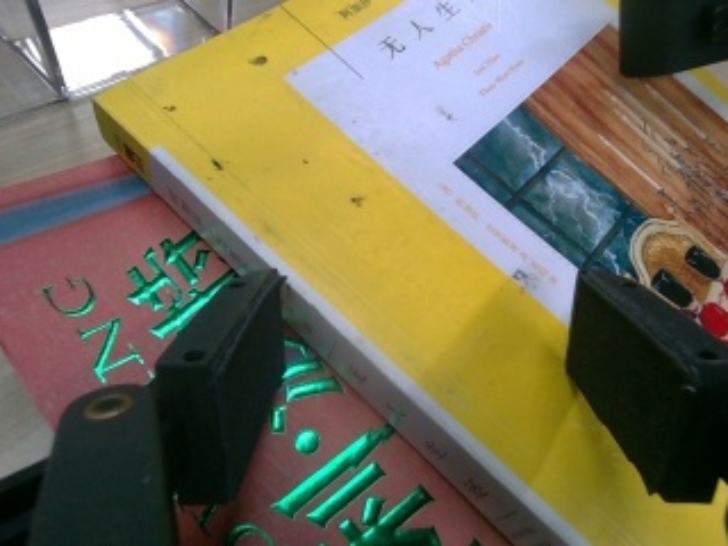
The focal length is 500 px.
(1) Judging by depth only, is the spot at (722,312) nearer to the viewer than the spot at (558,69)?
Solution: Yes
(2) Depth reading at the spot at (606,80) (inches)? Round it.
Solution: About 6 in
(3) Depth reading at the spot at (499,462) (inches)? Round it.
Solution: About 3 in
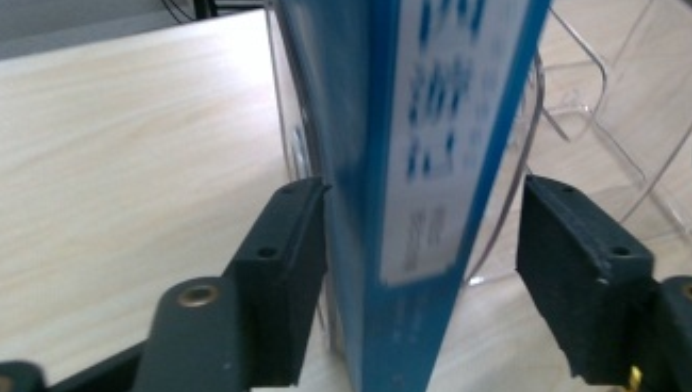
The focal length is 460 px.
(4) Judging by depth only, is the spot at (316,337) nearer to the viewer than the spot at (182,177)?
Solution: Yes
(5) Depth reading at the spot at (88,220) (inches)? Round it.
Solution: About 11 in
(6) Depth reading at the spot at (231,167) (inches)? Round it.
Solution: About 12 in
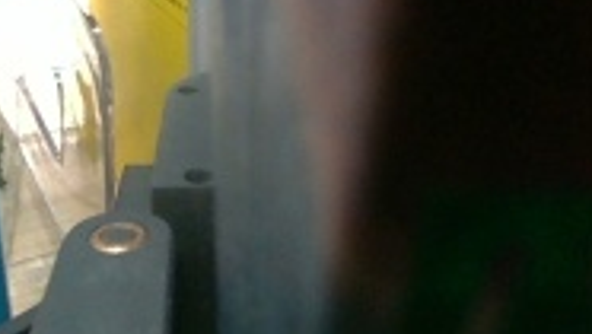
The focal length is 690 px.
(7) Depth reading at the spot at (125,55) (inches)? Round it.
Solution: About 12 in
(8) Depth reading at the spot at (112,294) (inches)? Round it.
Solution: About 3 in
